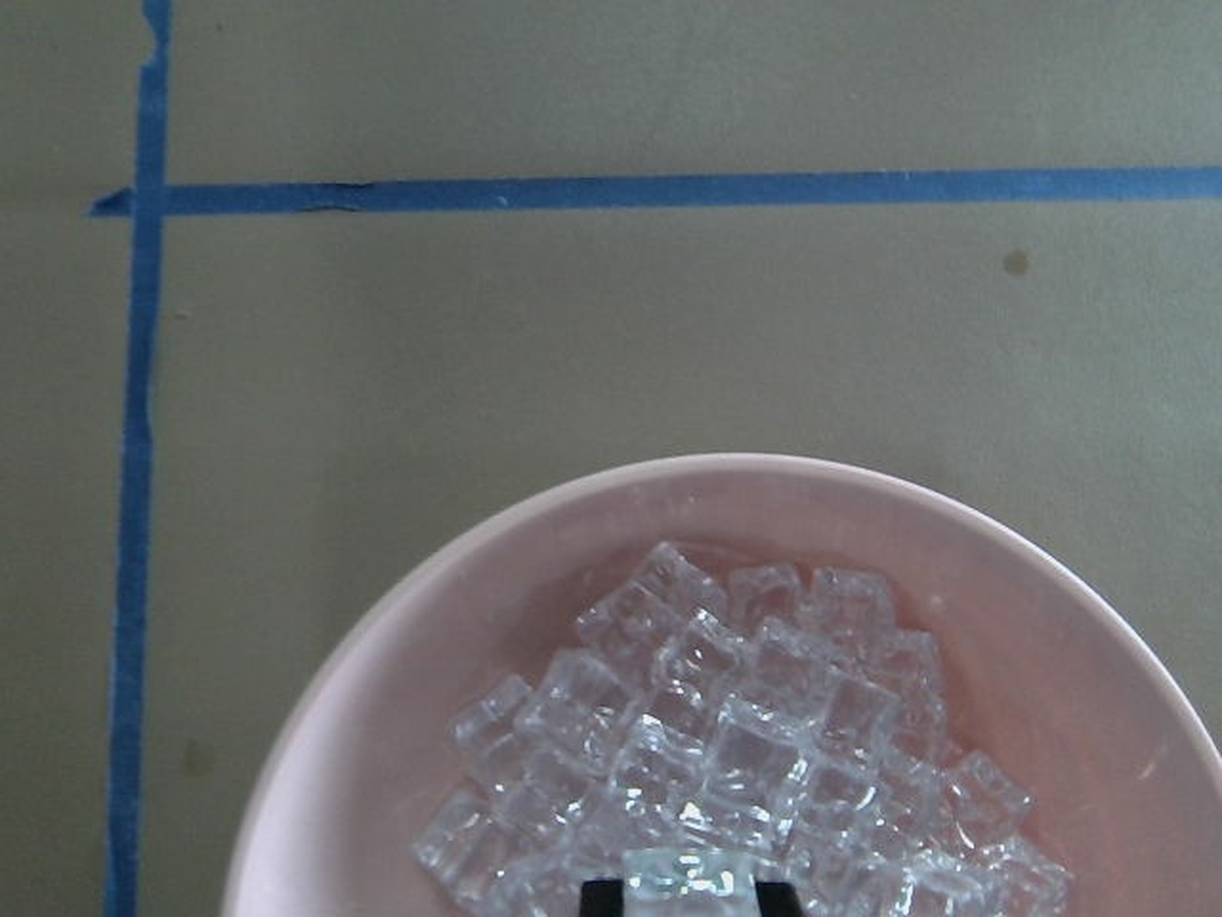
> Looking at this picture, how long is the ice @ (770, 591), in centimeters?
Around 2.0cm
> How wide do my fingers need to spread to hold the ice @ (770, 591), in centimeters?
Around 1.4cm
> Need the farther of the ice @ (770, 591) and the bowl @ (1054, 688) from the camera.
The ice
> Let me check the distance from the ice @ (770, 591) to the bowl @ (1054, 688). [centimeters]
Around 6.9cm
